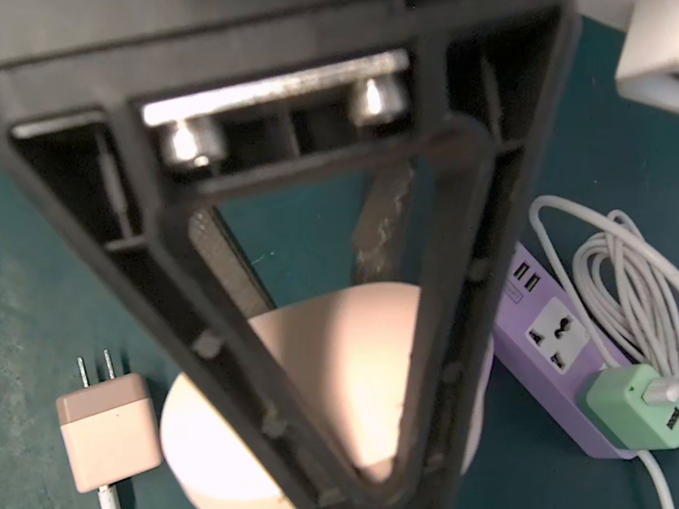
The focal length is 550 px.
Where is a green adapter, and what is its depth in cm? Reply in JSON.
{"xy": [641, 425], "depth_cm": 29.6}
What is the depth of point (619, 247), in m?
0.353
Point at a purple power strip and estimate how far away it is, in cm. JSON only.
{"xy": [543, 346], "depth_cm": 33.1}
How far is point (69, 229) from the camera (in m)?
0.061
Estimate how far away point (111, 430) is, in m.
0.270
